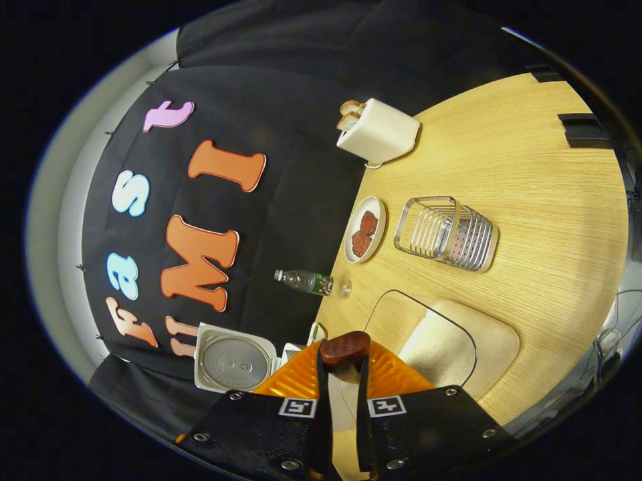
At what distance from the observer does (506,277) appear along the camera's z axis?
0.170m

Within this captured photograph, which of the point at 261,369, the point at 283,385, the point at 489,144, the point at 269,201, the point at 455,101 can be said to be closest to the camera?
the point at 283,385

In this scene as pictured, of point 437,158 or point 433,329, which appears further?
point 437,158

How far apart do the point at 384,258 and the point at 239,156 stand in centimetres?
63.6

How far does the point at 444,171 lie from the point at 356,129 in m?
0.212

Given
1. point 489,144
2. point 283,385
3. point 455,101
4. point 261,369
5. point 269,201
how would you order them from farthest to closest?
1. point 269,201
2. point 261,369
3. point 455,101
4. point 489,144
5. point 283,385

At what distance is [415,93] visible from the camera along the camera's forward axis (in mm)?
578

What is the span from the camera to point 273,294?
801 millimetres

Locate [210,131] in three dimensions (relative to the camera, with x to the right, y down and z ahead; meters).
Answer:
(-0.437, -0.473, 0.646)

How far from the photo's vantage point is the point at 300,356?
10.7 centimetres

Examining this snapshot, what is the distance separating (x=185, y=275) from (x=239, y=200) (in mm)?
392

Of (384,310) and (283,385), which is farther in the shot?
(384,310)

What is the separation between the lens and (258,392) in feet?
0.222

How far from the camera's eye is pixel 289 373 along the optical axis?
87mm

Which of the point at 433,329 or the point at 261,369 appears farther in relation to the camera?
the point at 261,369

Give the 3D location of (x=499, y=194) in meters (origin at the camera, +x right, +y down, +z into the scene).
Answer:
(0.228, -0.070, 0.201)

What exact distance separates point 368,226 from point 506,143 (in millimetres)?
423

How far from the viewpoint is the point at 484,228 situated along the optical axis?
187mm

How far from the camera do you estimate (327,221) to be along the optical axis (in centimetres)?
79.6

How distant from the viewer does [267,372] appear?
470mm

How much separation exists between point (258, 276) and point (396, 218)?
21.80 inches

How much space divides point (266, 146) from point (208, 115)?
31.5cm

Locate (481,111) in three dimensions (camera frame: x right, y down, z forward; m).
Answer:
(0.269, -0.261, 0.223)
